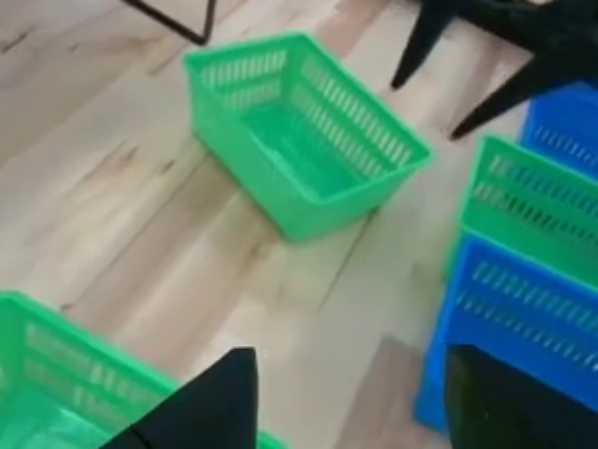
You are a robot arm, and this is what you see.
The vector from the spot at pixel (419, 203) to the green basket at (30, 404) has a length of 12 inches.
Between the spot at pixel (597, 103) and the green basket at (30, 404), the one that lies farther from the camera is the spot at pixel (597, 103).
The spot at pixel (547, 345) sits 17 inches from the camera.
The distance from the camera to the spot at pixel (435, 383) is 13 inches.
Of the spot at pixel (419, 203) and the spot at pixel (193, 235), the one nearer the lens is the spot at pixel (193, 235).
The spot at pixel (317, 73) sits 19 inches from the camera.
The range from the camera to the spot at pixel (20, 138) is 17 inches.
